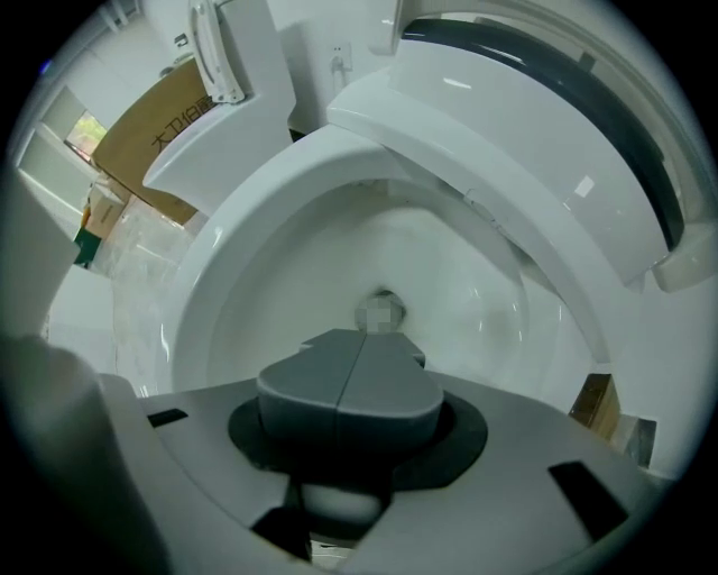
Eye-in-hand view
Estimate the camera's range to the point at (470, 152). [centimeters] 9.8 centimeters.
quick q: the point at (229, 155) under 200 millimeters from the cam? No.
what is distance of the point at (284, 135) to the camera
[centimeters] 45.5 centimeters.
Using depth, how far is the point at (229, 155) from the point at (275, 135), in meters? 0.169 meters.
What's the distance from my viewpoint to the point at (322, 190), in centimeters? 16.6 centimeters.
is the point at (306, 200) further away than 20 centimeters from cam No.
